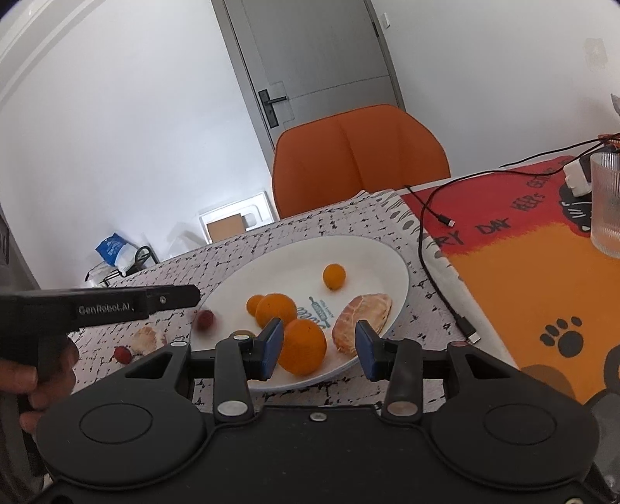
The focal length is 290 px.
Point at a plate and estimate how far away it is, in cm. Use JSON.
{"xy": [291, 270], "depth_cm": 33.2}
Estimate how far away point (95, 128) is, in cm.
140.3
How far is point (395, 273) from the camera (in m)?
0.247
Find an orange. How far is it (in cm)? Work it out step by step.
Location: (304, 347)
Edges: (298, 375), (309, 320)
Span in the image = sqrt((309 - 298)**2 + (375 - 320)**2) = 56 px
Actual span ~ 4.2 cm
Distance = focal length * actual span / span in the image = 290 * 4.2 / 56 = 21.8 cm
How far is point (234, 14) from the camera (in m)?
1.195
